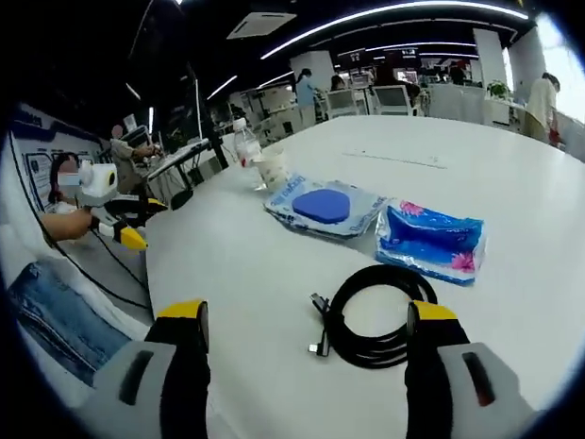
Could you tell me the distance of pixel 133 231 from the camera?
22.9cm

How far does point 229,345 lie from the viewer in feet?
0.58

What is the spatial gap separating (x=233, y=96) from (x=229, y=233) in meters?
5.79

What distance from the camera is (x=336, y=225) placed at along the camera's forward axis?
0.899 feet

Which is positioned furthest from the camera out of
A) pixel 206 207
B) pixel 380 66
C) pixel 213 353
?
pixel 380 66

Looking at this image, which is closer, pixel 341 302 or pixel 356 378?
pixel 356 378

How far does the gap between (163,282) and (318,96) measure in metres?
3.83

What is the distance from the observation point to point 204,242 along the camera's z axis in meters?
0.36

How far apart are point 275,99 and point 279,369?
5.92 meters

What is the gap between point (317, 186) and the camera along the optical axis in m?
0.38

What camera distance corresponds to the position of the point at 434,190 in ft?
0.93

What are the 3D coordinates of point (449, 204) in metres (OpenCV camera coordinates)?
(0.248, -0.023, 0.244)

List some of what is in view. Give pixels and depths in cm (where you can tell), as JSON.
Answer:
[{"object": "crinkly tissue pack", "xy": [430, 242], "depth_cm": 19.4}, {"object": "pouch", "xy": [324, 207], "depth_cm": 31.6}, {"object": "cup", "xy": [271, 169], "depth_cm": 40.0}, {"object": "cable", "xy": [374, 315]}]

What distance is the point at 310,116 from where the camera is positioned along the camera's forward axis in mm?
3465

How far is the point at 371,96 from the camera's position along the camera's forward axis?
195.4 centimetres

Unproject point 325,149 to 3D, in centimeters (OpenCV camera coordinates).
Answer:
(10.5, -22.1, 59.9)

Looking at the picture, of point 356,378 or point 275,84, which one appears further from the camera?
point 275,84

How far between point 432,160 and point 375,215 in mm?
272
